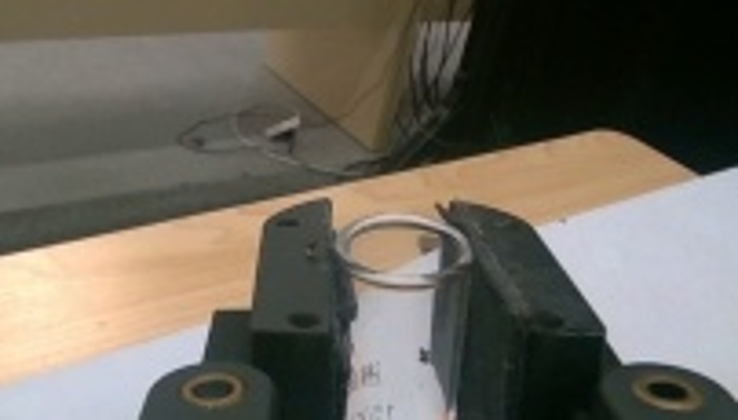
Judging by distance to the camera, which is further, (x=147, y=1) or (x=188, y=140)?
(x=188, y=140)

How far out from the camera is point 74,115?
189.6cm

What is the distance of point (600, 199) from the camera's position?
543 millimetres

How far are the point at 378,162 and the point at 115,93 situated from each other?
2.323 ft

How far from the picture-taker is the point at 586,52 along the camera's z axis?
56.32 inches

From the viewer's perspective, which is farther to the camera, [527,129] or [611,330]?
[527,129]

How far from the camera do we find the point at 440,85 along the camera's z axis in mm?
1921

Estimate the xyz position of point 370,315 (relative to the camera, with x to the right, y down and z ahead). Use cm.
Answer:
(0.0, 1.2, 9.0)

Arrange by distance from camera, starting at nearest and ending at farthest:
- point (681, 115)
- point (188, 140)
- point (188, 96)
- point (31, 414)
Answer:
1. point (31, 414)
2. point (681, 115)
3. point (188, 140)
4. point (188, 96)

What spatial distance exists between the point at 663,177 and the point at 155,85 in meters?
1.74

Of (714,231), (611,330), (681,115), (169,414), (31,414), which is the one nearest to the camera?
(169,414)

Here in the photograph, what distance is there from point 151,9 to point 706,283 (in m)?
1.30

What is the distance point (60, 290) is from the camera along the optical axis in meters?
0.35

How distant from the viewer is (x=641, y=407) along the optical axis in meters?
0.07

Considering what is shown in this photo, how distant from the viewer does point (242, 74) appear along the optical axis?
2.29 metres

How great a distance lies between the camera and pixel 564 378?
8.1 cm

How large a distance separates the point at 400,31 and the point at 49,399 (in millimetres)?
1659

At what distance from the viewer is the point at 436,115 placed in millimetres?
1680

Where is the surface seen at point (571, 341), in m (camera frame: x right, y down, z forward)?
(0.020, 0.013, 0.081)

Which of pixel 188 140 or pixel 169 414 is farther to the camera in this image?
pixel 188 140

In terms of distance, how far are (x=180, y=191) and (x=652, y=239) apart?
134.1 centimetres

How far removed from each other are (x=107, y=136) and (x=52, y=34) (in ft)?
1.43

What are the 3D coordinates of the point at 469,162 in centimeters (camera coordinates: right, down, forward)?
(6.7, -3.2, 55.2)
